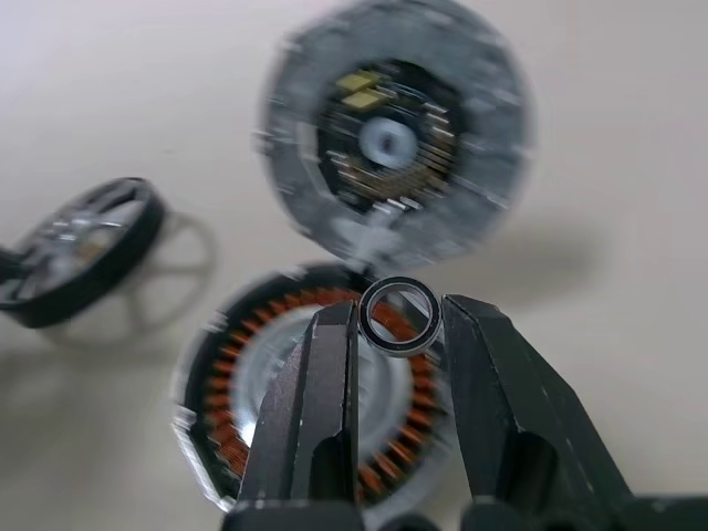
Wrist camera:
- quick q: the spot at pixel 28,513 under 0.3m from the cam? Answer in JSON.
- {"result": true}
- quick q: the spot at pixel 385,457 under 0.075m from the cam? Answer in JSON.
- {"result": false}
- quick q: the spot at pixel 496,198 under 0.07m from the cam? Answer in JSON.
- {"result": false}
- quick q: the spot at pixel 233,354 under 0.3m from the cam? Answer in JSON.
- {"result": true}
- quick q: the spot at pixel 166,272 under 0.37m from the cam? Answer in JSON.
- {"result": true}
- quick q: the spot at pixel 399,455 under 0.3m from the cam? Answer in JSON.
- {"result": true}
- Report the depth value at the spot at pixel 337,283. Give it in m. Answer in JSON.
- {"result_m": 0.169}
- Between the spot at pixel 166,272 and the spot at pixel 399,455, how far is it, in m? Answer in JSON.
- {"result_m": 0.142}
